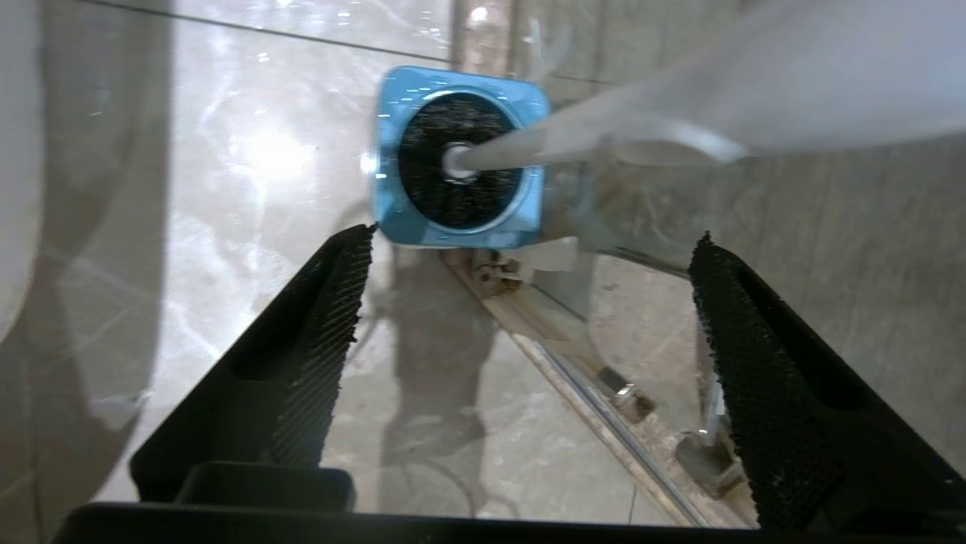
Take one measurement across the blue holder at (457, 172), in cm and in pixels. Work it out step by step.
True size ≈ 10.0 cm
Edges: (452, 248), (464, 73)
Size in pixels = √((464 - 452)² + (248 - 73)²) = 175 px
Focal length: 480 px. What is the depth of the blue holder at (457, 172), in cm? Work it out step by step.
Depth = focal length · true size / size in pixels = 480 · 10.0 / 175 = 27.4 cm
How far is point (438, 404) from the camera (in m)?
0.494
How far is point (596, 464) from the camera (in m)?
0.557
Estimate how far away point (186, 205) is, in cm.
39.9
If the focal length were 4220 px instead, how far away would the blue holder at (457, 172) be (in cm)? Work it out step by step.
Depth = focal length · true size / size in pixels = 4220 · 10.0 / 175 = 241.1 cm
